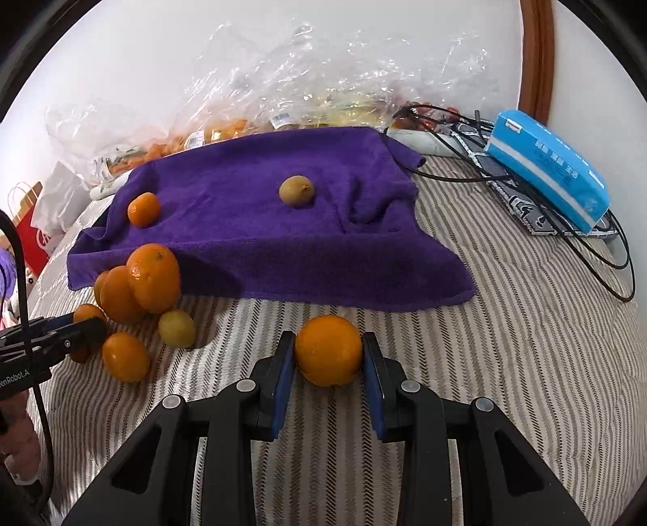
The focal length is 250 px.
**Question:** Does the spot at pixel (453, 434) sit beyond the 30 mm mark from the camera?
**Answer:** yes

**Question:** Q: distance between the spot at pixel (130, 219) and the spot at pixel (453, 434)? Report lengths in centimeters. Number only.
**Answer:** 31.6

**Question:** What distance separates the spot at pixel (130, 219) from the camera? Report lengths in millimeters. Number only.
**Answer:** 205

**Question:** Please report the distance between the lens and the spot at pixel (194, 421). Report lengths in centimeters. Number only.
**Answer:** 6.0

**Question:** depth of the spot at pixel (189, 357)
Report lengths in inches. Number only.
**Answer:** 5.1

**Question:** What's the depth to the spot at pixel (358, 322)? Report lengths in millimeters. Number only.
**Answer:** 139

